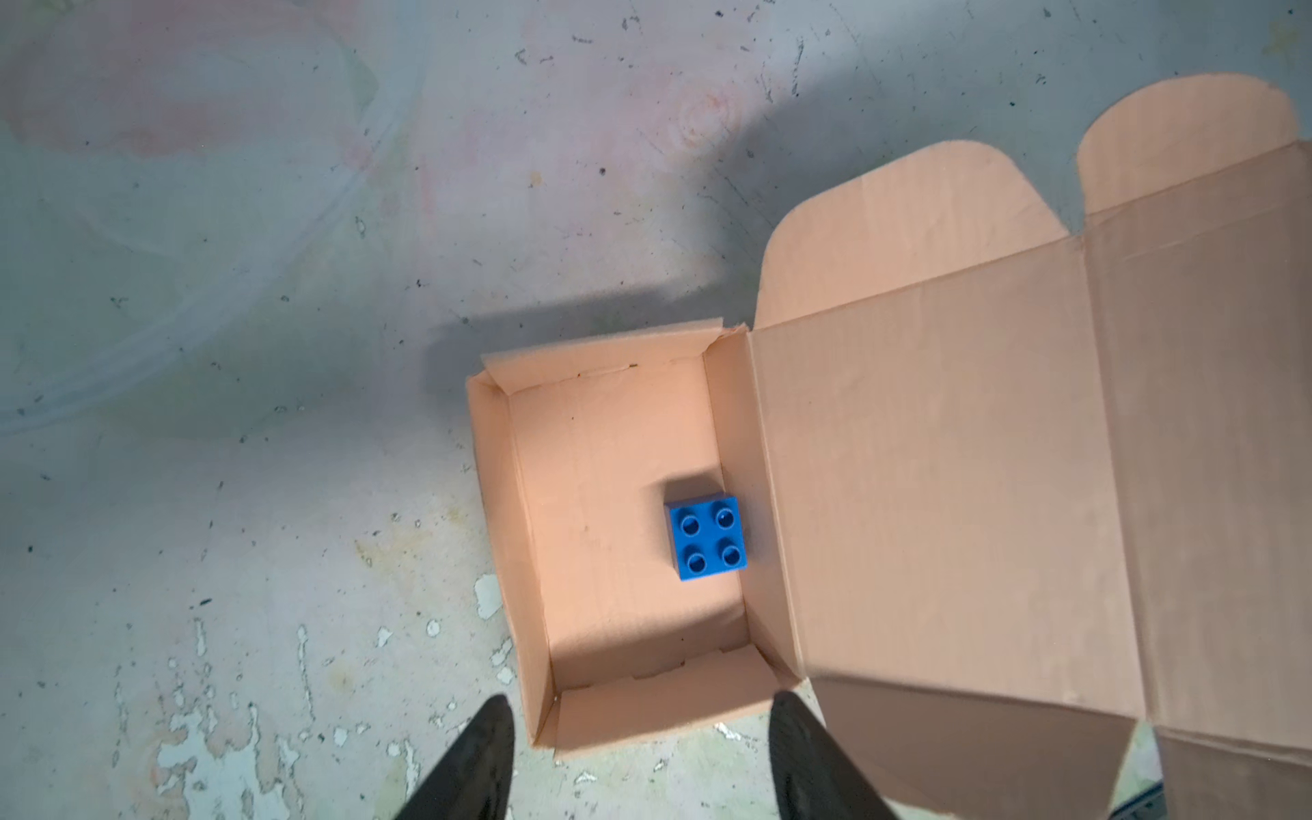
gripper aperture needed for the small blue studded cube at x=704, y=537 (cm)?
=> 3.3 centimeters.
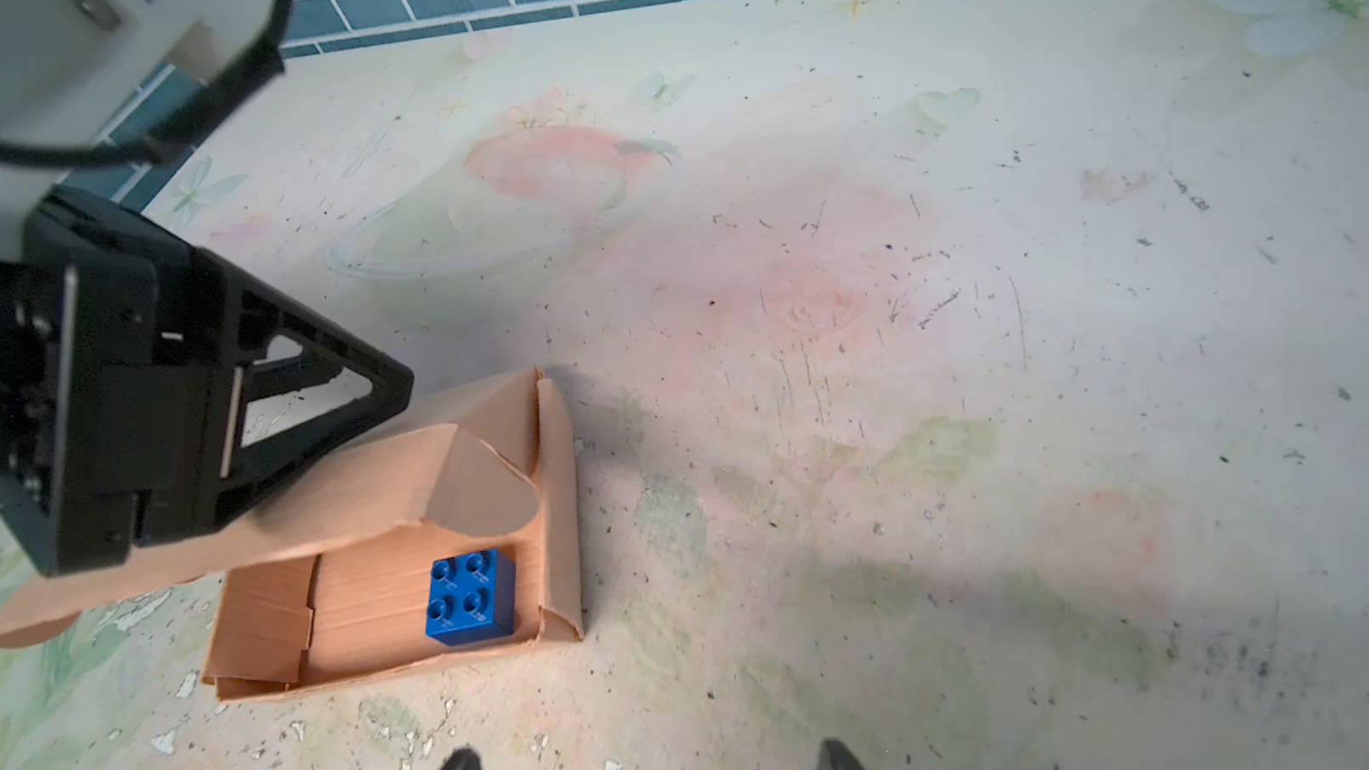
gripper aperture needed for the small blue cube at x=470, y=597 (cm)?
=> 3.5 centimeters.
